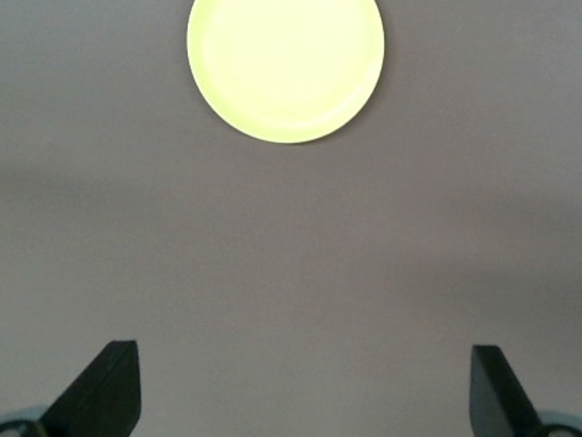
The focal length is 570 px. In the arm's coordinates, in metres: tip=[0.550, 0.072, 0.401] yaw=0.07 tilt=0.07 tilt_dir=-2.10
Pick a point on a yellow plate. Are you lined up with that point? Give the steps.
Yellow plate: pixel (284, 31)
Where the gripper would land: (348, 145)
Offset right in the picture ≈ -0.058 m
Offset up in the picture ≈ 0.111 m
Picture right, in the arm's axes = (cos(yaw), sin(yaw)) = (cos(0.07), sin(0.07)) = (0.998, 0.070)
Picture up, in the arm's axes = (-sin(yaw), cos(yaw)) = (-0.070, 0.998)
Move = offset right * picture right + offset up * picture up = -0.058 * (0.998, 0.070) + 0.111 * (-0.070, 0.998) = (-0.066, 0.107) m
Target = tip + move = (0.550, 0.072) + (-0.066, 0.107) = (0.484, 0.179) m
Length of the move = sqrt((-0.066)^2 + 0.107^2) = 0.126 m
Lined up (within 0.02 m)? 0.126 >= 0.02, so no
